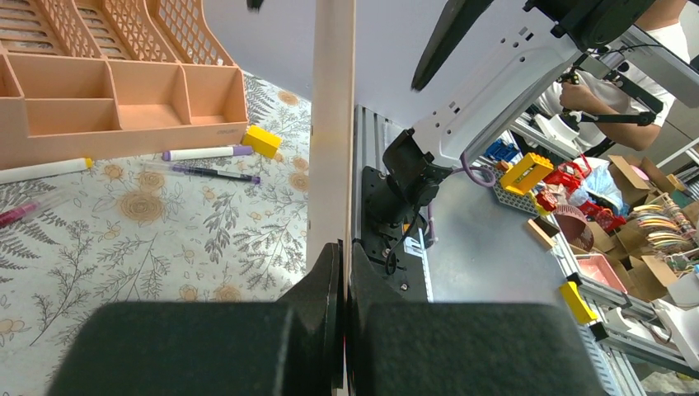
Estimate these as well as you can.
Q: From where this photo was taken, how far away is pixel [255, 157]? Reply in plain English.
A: It's about 52.8 cm away.
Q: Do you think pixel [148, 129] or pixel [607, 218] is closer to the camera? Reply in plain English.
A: Pixel [148, 129] is nearer.
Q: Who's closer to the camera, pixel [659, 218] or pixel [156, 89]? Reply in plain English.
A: pixel [156, 89]
